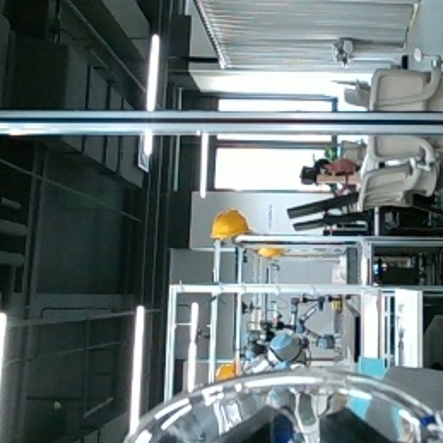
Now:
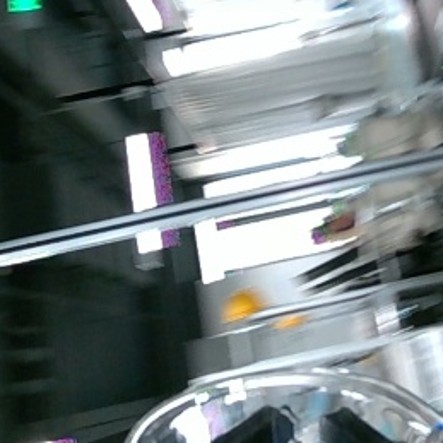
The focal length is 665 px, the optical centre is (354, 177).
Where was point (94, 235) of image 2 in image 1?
[103, 123]
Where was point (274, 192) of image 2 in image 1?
[285, 120]
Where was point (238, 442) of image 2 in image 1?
on the gripper
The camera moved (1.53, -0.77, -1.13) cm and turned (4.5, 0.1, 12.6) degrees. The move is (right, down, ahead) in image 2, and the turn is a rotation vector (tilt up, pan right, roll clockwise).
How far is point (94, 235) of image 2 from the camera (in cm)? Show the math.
Match in image 1: (103, 123)
Lens distortion: small
Without the rotation = (103, 123) rotated by (-4.5, -0.1, -12.6) degrees = (102, 231)
Parallax in x = 102 - 94 = 8 px, too small to triangulate
Depth: about 129.9 cm
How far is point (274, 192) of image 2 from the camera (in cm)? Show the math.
Match in image 1: (285, 120)
Lens distortion: small
Without the rotation = (285, 120) rotated by (-4.5, -0.1, -12.6) degrees = (279, 188)
Parallax in x = 279 - 274 = 5 px, too small to triangulate
Depth: about 133.5 cm
